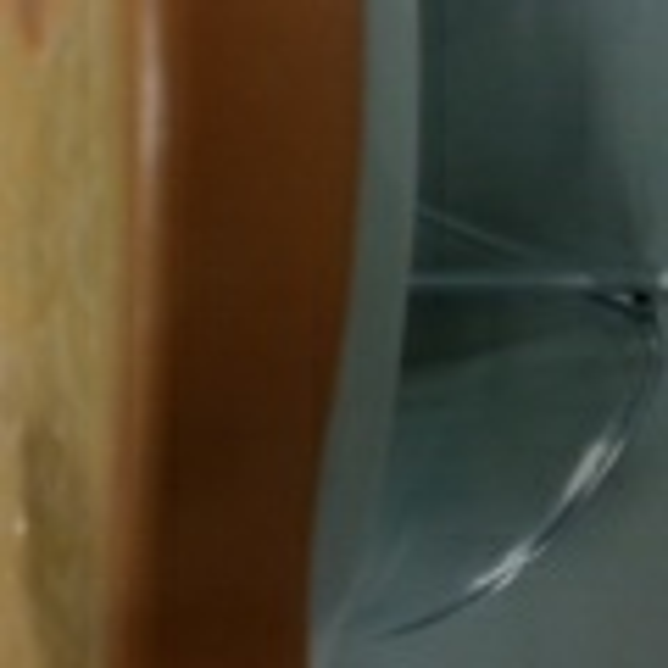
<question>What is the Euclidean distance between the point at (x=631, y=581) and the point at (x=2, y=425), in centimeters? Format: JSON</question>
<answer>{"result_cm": 12.0}</answer>
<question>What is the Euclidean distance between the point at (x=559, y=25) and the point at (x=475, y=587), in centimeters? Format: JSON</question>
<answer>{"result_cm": 11.2}</answer>
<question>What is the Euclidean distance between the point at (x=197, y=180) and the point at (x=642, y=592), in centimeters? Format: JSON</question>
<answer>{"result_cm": 13.6}</answer>
